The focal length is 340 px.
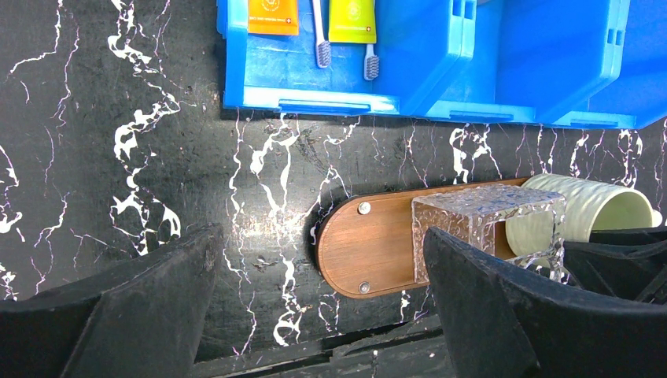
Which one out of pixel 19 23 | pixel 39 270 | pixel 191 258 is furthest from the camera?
pixel 39 270

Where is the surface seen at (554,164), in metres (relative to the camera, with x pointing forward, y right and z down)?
(0.426, 0.288, -0.035)

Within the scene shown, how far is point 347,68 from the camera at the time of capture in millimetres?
316

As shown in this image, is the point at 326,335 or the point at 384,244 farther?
the point at 326,335

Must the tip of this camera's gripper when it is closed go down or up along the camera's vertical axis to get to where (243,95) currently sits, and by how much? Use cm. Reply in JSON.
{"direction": "up", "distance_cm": 8.5}

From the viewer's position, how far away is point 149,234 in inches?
11.23

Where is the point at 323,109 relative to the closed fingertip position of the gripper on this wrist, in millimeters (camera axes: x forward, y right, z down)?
(126, -1, -84)

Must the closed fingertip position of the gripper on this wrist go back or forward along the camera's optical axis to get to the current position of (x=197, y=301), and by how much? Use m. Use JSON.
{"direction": "back", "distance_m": 0.028}

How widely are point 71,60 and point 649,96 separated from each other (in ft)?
1.829

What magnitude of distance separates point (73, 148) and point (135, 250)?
93 mm

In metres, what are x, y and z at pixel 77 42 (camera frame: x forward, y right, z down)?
(0.251, -0.187, -0.112)

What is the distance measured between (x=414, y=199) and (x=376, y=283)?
90 millimetres

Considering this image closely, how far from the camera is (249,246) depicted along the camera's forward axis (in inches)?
12.37

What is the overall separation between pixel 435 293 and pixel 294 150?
0.688 feet

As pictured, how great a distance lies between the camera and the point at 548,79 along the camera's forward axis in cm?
31.8

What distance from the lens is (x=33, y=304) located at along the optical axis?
2.51 inches

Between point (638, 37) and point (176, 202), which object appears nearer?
point (176, 202)

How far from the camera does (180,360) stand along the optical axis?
109 mm

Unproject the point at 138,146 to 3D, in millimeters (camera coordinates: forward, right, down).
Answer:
(273, -153, -37)

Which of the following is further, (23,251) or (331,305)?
(331,305)

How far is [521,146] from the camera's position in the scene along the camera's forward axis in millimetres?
404

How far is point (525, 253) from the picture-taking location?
35.5 centimetres

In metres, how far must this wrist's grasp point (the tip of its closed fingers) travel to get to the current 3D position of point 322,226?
0.159

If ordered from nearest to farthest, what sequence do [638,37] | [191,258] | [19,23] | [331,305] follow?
[191,258], [19,23], [331,305], [638,37]

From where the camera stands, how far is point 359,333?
36.7 centimetres

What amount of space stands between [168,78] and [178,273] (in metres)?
0.220

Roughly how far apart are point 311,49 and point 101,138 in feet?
0.616
